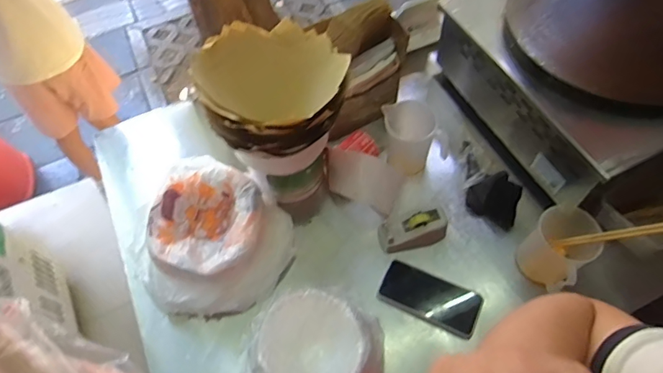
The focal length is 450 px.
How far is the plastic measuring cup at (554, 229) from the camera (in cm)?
75.8
